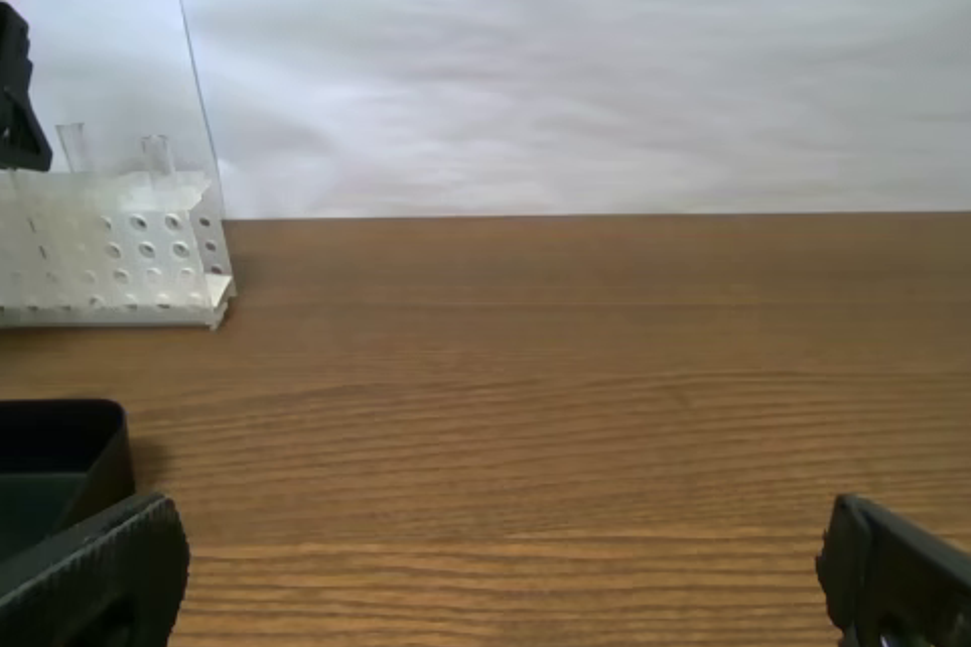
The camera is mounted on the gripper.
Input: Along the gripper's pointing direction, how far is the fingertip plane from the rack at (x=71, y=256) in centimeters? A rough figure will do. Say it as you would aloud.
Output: twenty-nine centimetres
